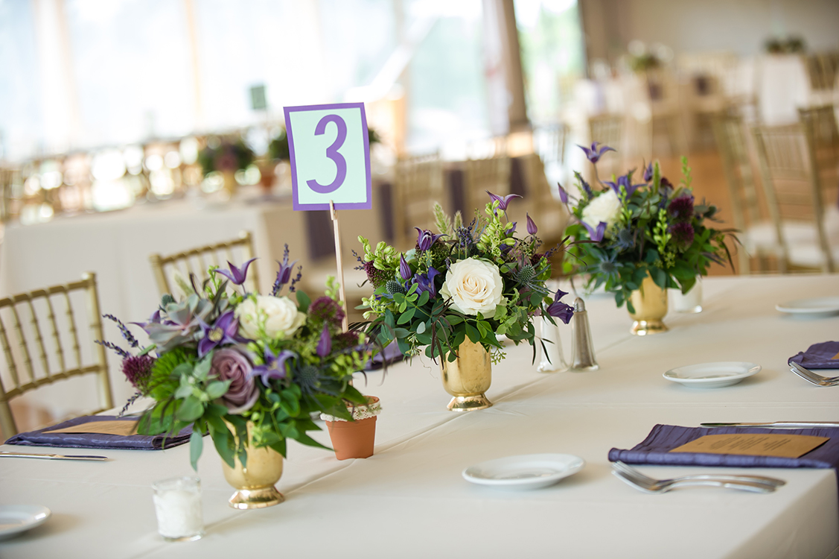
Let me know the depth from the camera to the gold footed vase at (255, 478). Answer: 1.57 m
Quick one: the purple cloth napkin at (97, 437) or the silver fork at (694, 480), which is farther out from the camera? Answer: The purple cloth napkin
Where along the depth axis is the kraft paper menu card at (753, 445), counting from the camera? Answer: 1.56 m
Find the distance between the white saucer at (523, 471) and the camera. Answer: 1.58 m
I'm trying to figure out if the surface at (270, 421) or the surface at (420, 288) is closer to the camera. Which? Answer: The surface at (270, 421)
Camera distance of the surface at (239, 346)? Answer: 1.50 m
